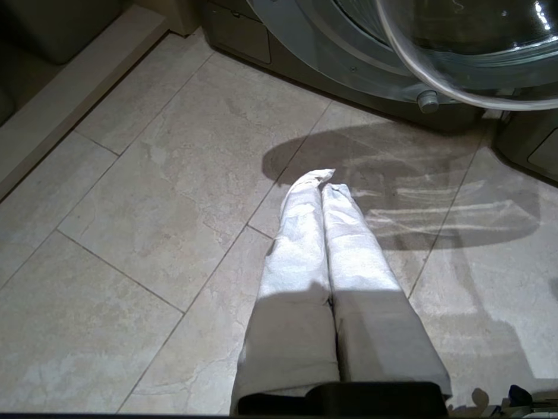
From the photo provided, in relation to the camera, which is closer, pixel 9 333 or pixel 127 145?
pixel 9 333

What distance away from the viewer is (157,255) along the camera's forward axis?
29.45 inches

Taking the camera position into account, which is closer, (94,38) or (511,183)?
(511,183)

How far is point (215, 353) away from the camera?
664mm

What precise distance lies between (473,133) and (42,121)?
0.936 m

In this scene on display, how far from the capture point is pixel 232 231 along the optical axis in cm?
76.3

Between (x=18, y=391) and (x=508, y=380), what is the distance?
821 mm

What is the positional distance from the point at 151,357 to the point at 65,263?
259 mm

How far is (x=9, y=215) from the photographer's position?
0.806 metres

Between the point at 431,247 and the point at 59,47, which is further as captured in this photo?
the point at 59,47

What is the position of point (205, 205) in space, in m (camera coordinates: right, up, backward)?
(-0.147, 0.010, -0.790)

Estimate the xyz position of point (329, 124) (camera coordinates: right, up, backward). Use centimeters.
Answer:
(11.2, 18.8, -86.1)

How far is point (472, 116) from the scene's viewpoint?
788mm

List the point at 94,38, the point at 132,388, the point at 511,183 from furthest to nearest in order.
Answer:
the point at 94,38 > the point at 511,183 > the point at 132,388

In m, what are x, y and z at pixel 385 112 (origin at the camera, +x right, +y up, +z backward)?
(0.236, 0.215, -0.856)

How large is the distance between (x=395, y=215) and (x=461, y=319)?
0.222 metres

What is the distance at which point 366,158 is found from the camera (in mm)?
819

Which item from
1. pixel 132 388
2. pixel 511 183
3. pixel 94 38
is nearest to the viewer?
pixel 132 388

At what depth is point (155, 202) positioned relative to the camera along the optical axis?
798mm

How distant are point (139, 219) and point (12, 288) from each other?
0.266 m

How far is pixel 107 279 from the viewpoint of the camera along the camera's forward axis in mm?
734

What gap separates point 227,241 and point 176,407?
0.296m

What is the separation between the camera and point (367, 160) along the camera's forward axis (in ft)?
2.677
